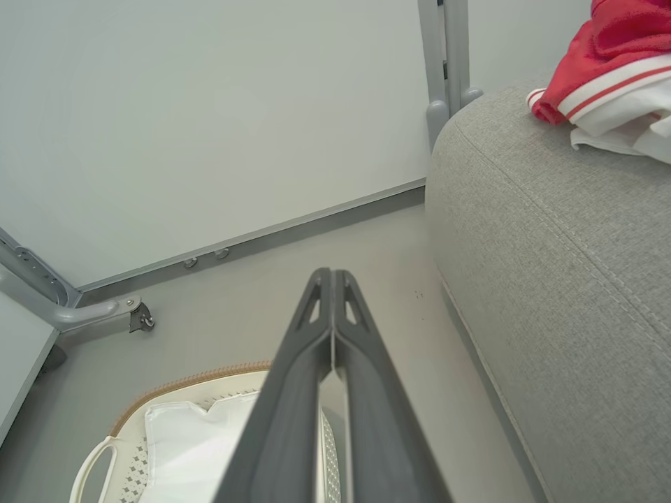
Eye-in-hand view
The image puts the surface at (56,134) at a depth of 24 in.
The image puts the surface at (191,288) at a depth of 33 in.
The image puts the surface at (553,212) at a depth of 10 in.
